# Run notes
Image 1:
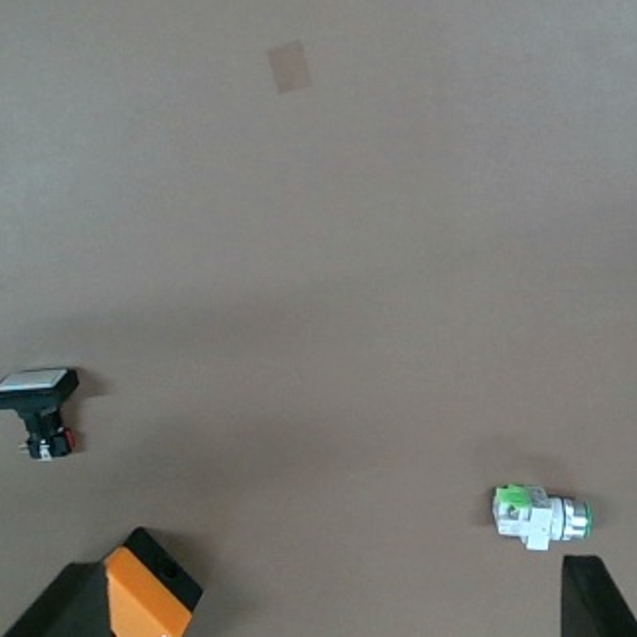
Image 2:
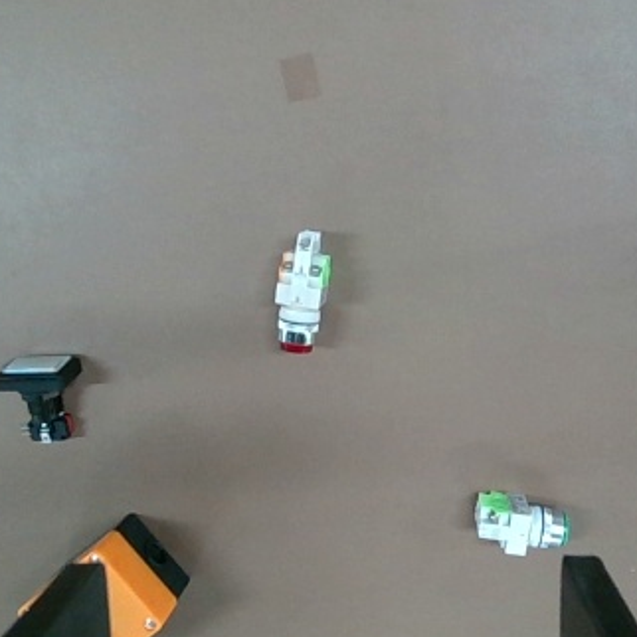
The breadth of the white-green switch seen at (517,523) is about 0.037 metres.
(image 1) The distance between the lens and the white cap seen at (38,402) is 0.509 metres.
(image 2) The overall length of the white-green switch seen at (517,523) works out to 0.068 metres.
